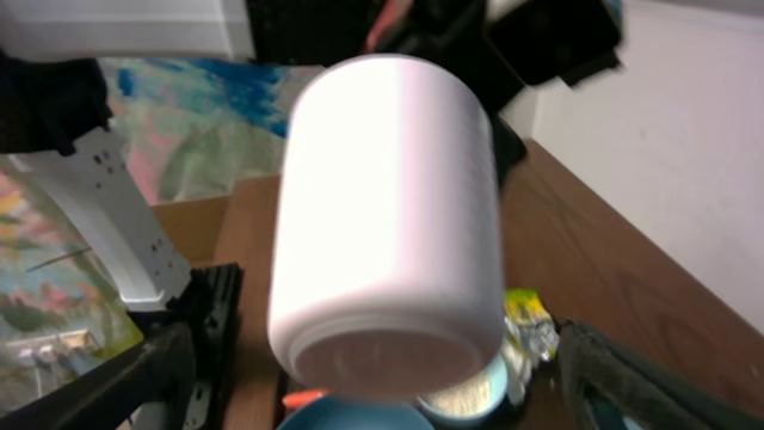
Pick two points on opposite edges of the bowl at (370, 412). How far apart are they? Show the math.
Actual size ≈ 14.2 cm
Opposite edges: (293, 413), (420, 413)
Size in the image = 420 - 293 = 127 px
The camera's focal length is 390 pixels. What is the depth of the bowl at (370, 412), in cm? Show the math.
Depth = focal length × actual size / size in the image = 390 × 14.2 / 127 = 43.6 cm
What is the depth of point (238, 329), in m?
0.592
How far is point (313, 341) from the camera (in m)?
0.098
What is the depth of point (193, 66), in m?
0.848
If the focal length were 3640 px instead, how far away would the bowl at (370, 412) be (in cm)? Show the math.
Depth = focal length × actual size / size in the image = 3640 × 14.2 / 127 = 407.0 cm
